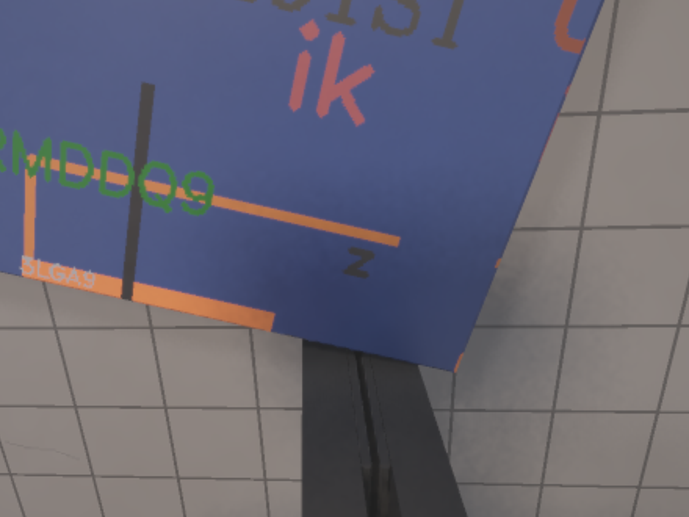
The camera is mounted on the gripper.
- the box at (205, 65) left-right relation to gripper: Left.
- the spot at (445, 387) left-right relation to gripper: Right.
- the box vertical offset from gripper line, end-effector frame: Up by 6 cm.
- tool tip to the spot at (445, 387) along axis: 2 cm.
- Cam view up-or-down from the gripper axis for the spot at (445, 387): Down.
